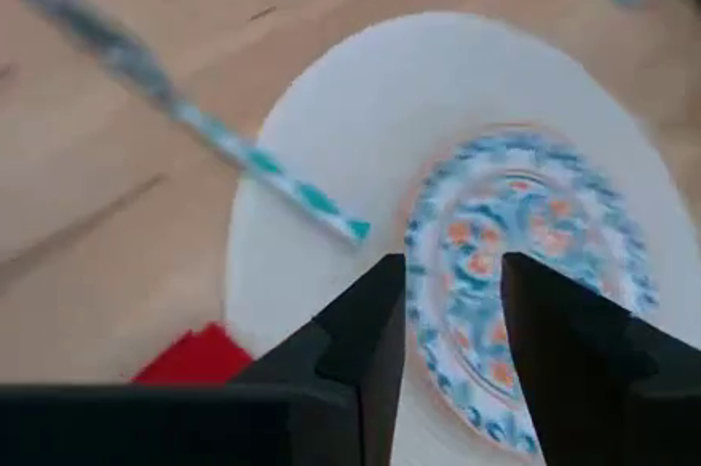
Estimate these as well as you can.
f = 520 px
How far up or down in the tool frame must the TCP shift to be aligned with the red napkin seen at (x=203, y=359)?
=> It's 10.1 cm down in the gripper's frame.
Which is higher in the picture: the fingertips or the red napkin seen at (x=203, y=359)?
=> In the picture, the fingertips appear higher than the red napkin seen at (x=203, y=359).
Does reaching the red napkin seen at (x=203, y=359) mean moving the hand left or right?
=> Left!
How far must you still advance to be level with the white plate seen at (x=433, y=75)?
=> 25.9 cm in the pointing direction.
